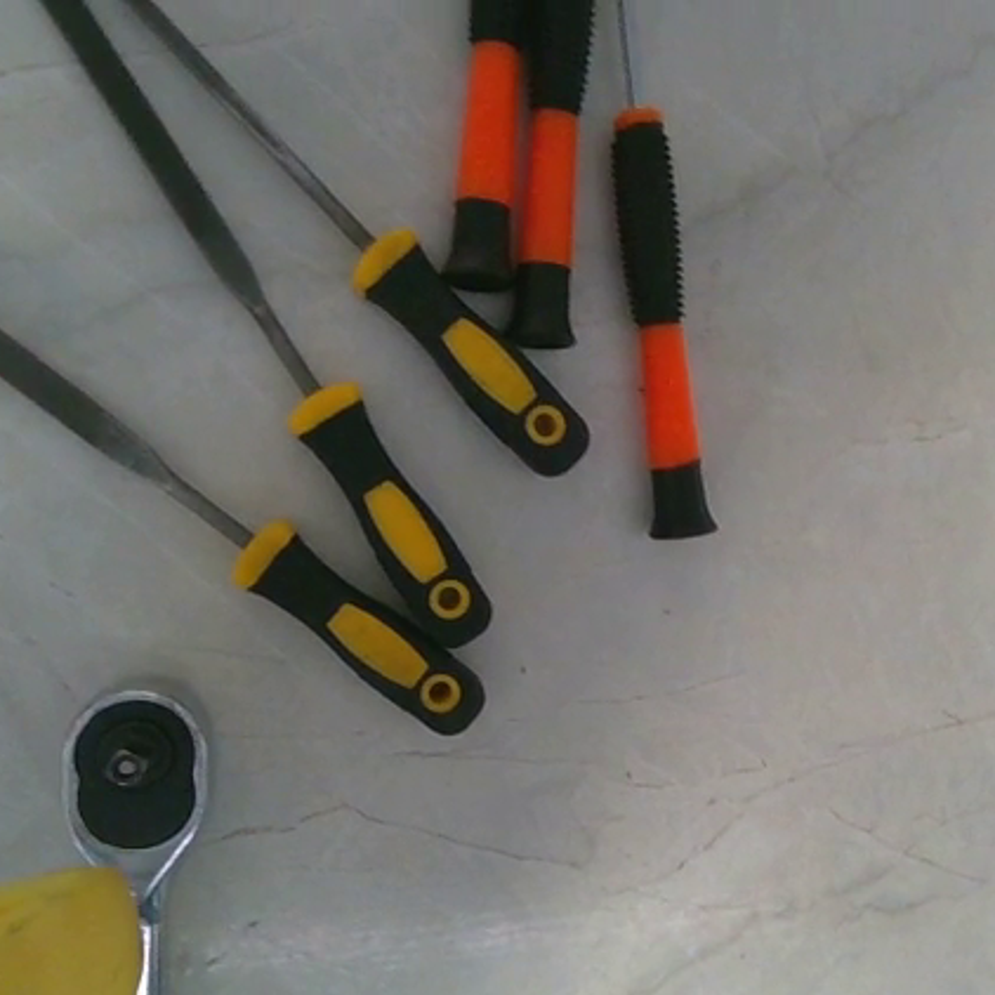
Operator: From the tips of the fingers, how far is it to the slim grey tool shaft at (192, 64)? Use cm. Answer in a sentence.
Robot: That's about 18.1 centimetres.
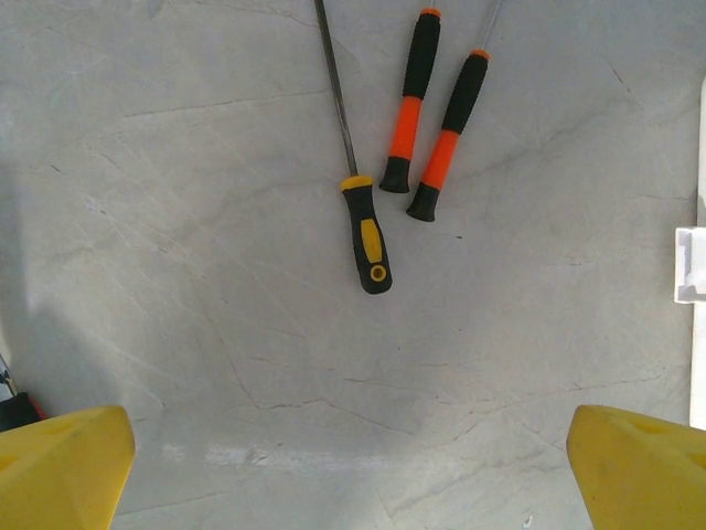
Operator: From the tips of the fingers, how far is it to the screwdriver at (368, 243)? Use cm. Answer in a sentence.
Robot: That's about 13.5 centimetres.
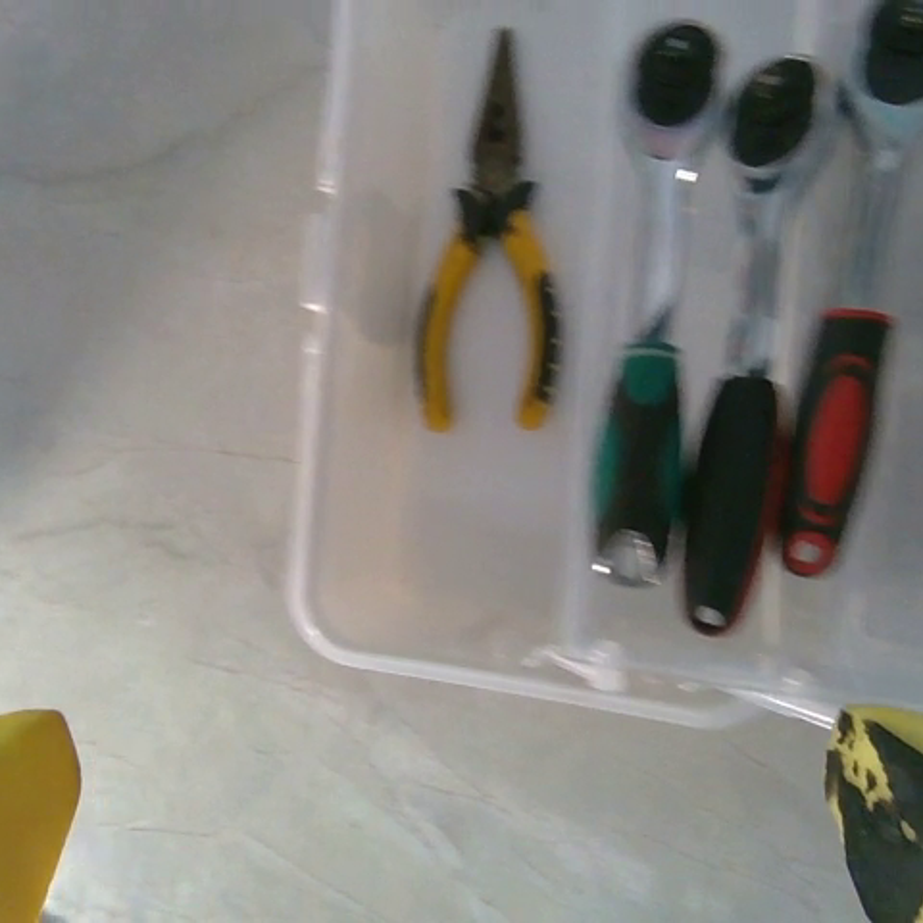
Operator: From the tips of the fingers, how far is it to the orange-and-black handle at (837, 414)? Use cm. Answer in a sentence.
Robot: That's about 14.0 centimetres.
